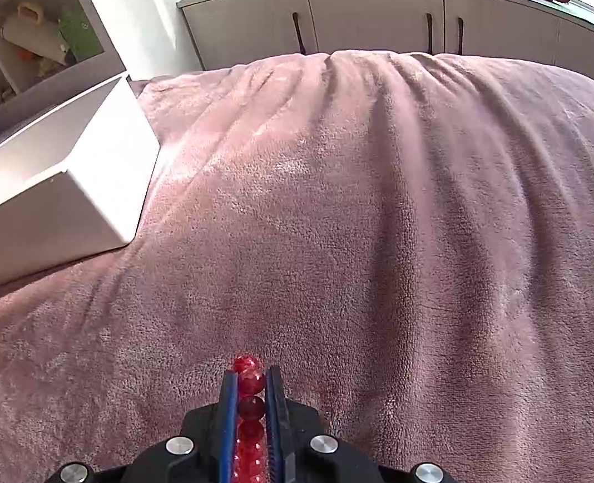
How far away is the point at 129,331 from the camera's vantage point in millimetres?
196

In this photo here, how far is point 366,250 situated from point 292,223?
0.05 metres

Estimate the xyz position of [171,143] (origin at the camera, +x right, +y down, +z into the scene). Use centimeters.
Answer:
(-13.3, -11.0, 34.6)

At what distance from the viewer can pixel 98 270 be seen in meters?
0.25

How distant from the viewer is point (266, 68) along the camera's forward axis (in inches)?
16.82

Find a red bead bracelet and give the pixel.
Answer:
[251,405]

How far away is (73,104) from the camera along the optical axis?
0.981 ft

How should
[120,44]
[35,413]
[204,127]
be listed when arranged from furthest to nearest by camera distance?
[120,44]
[204,127]
[35,413]

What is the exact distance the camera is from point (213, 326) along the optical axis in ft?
0.62

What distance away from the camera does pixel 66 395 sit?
0.566 ft

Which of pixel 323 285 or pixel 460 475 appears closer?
pixel 460 475

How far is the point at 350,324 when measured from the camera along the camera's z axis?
0.18 m

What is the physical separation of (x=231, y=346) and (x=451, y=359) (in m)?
0.12

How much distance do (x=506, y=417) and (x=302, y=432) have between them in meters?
0.12

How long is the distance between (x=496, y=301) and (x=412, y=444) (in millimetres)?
90

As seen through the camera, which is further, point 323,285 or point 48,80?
point 48,80

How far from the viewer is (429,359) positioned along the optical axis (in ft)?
0.50

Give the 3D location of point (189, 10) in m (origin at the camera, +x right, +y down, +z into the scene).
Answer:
(-0.275, -0.680, 0.786)
